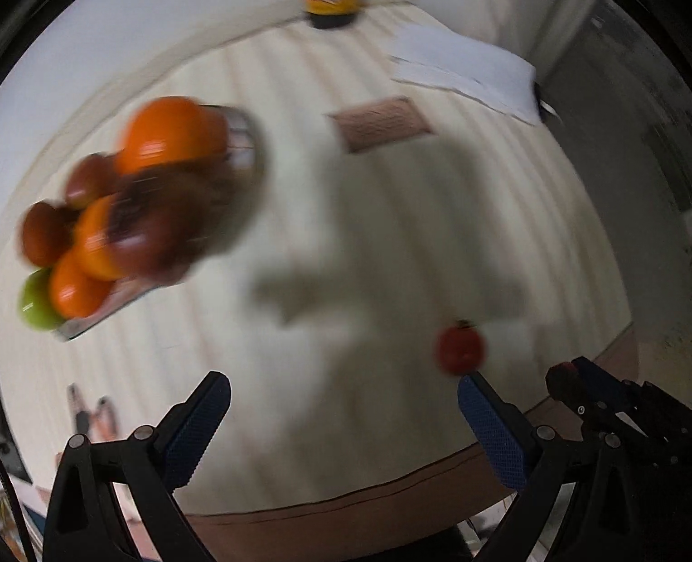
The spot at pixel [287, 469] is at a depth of sixteen centimetres.
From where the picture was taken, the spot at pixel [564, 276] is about eighteen centimetres away.
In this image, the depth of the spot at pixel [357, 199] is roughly nineteen centimetres.
